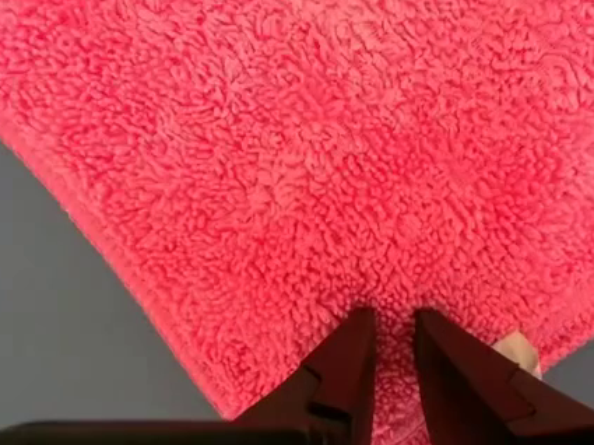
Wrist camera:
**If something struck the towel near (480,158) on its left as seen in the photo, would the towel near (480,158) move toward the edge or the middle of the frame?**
the edge

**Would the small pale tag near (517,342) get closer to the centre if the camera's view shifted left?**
no

